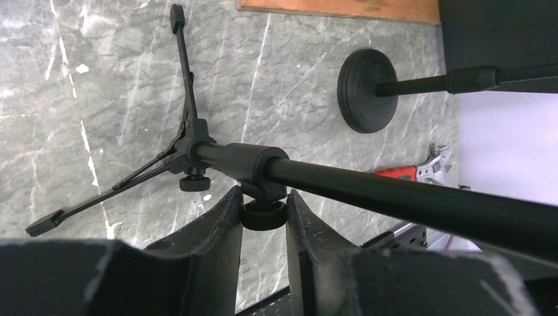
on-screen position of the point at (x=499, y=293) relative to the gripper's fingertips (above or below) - below
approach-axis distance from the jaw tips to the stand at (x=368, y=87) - 8.5 in
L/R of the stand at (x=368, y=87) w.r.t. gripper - right
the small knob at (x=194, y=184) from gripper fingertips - 3.0 in
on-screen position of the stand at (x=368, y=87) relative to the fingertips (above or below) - above
